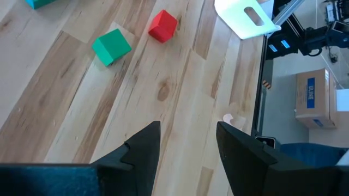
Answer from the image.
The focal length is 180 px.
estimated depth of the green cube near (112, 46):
0.209 m
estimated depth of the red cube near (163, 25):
0.257 m
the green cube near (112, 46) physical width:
0.041 m
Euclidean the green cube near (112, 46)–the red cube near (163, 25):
0.087 m
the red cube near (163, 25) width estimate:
0.039 m
